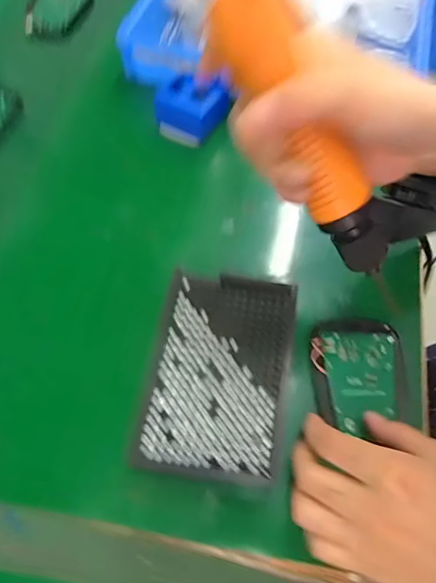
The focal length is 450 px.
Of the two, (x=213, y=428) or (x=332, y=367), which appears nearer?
(x=213, y=428)

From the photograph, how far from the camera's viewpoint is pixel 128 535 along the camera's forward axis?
26.3 cm

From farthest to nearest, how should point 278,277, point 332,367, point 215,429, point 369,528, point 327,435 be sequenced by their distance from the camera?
point 278,277
point 332,367
point 215,429
point 327,435
point 369,528

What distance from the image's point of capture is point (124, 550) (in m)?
0.258

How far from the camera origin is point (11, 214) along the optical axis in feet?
1.355

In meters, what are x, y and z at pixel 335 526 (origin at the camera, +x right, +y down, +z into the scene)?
(0.061, 0.121, 0.226)

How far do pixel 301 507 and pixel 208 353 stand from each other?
0.367 feet

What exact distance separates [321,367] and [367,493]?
0.100m

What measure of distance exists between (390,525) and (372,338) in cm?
13.3

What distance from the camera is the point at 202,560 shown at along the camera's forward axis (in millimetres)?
257

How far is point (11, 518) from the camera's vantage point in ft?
0.869

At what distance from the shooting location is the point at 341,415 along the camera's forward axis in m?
0.289

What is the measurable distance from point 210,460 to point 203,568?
58 mm

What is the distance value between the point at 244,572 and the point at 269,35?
0.275m

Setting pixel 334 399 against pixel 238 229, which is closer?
pixel 334 399

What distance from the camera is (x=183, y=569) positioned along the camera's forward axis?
0.252m

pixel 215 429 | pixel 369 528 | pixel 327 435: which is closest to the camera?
pixel 369 528

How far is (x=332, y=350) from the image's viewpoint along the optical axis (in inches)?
12.30

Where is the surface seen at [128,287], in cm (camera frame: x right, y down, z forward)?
(-8.6, -0.4, 43.8)

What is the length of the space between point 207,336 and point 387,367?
0.419ft

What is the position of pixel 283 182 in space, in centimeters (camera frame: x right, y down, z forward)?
(3.4, -5.5, 22.8)

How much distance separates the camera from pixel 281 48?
195 millimetres

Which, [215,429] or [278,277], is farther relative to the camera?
[278,277]
